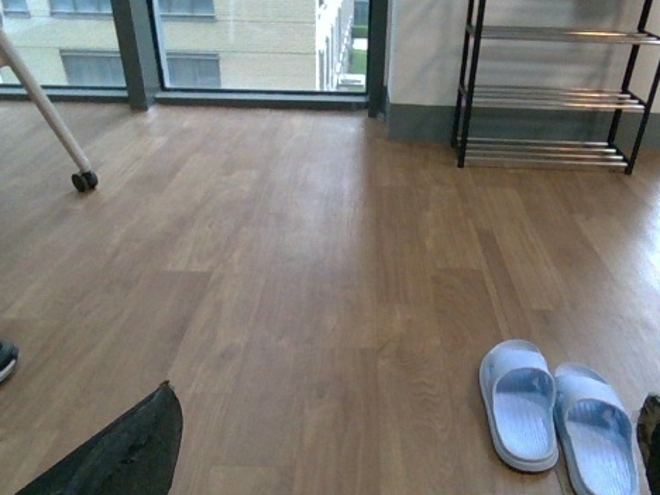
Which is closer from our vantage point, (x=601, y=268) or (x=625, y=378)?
(x=625, y=378)

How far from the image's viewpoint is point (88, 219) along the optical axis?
4.360ft

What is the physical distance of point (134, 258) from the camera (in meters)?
1.164

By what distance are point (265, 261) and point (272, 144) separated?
73.2cm

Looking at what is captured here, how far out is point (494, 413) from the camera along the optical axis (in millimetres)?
741

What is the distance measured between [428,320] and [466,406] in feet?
0.670

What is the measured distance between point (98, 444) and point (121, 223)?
4.305ft

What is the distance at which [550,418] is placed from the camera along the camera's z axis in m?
0.729

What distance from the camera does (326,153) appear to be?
67.78 inches

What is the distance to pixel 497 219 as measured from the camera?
4.293 ft

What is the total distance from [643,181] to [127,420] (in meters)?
1.702

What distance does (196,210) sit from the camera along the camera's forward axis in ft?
4.475

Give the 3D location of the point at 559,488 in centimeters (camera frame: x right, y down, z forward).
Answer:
(28.2, 29.6, 65.7)

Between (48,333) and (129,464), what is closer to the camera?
(129,464)

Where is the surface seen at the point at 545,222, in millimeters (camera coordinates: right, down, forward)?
(500, -58, 1292)

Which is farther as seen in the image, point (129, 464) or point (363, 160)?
point (363, 160)

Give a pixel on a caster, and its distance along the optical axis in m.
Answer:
(82, 178), 1.461 m

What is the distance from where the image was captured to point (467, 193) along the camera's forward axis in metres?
1.445
